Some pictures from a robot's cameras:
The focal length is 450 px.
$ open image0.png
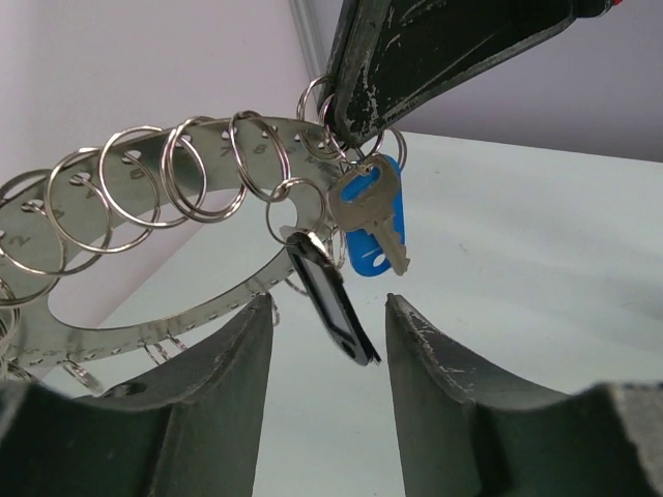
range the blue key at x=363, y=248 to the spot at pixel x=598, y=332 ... 439 millimeters
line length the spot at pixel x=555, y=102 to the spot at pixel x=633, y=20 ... 149 millimeters
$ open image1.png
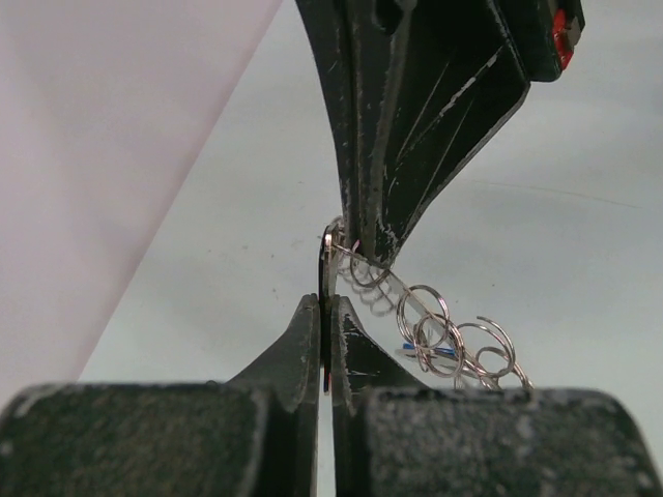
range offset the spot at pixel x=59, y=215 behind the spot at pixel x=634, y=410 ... 266 millimeters
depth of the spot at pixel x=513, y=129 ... 464 millimeters
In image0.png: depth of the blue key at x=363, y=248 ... 147 millimeters
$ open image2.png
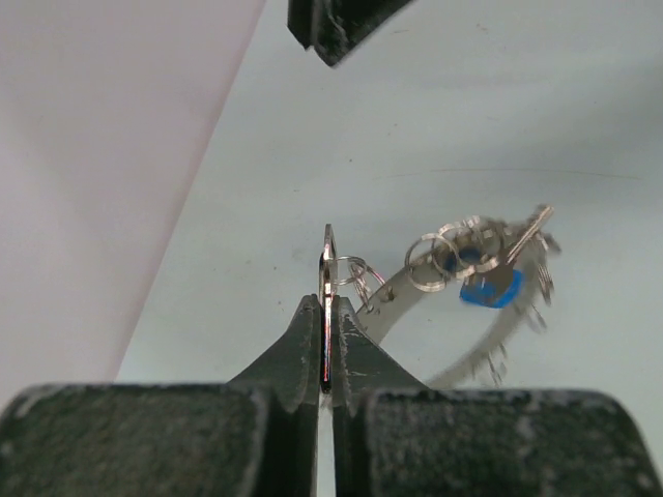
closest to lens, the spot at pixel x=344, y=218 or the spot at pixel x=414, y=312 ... the spot at pixel x=414, y=312
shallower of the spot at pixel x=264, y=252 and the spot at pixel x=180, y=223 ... the spot at pixel x=264, y=252
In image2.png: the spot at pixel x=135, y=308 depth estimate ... 695 millimeters
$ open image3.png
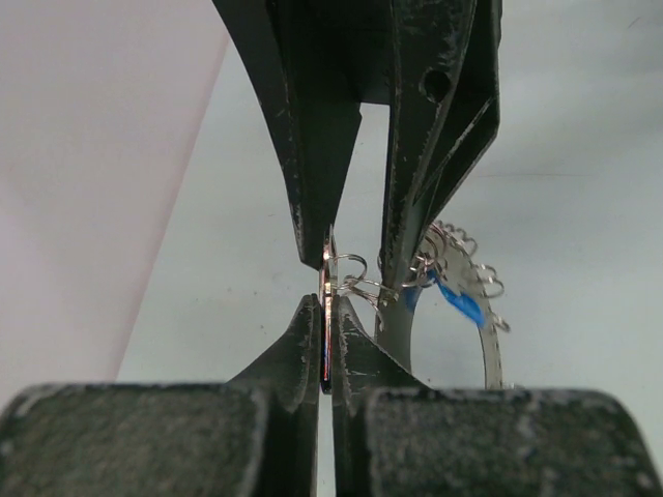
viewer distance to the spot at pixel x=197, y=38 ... 761 millimeters
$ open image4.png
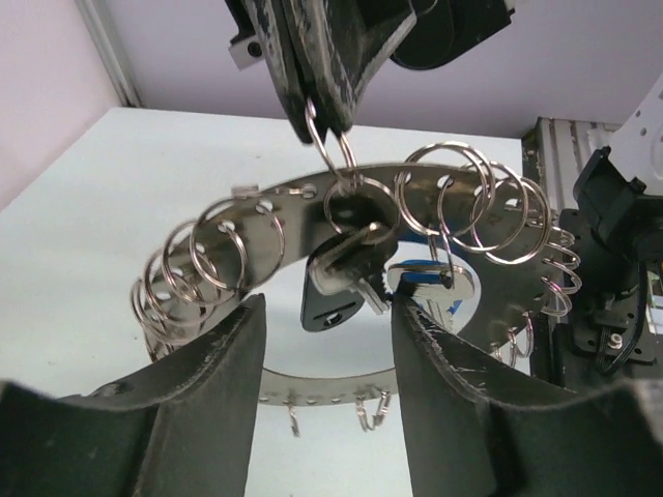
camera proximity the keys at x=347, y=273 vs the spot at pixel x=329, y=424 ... the keys at x=347, y=273
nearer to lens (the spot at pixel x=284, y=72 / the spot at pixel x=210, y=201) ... the spot at pixel x=284, y=72
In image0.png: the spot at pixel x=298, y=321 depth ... 575 millimeters
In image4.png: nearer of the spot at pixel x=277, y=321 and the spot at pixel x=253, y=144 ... the spot at pixel x=277, y=321
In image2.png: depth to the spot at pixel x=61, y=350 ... 622 millimeters
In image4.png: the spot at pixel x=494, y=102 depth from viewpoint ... 683 millimeters
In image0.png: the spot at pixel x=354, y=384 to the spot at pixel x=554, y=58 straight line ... 571 millimeters
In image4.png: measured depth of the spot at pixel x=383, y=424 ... 390 millimeters
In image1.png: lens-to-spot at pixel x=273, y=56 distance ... 729 millimeters
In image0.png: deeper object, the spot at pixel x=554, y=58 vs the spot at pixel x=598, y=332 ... the spot at pixel x=554, y=58
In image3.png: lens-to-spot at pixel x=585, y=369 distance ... 333 millimeters
